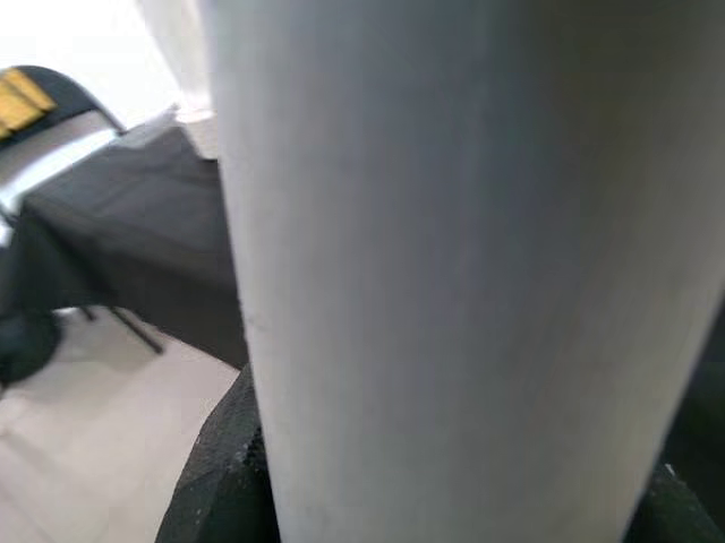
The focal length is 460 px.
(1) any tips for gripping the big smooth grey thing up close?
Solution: Grip both sides evenly, don't squeeze hard.
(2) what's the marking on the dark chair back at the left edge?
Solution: It has yellow-orange blocks or bands on it.
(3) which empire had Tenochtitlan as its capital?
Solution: The Aztec Empire
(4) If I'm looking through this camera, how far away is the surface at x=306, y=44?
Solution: approximately 4.3 centimeters
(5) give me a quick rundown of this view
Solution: A smooth grey tapered surface fills most of the frame, right up against the camera. Behind it on the left there's a table with a black cloth and a dark chair, on a pale floor. The background is blurry and very bright at the top left.
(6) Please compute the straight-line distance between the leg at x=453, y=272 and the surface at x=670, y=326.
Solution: approximately 2.6 centimeters
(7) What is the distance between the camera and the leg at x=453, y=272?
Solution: approximately 4.7 centimeters
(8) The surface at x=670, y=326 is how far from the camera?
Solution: approximately 5.1 centimeters
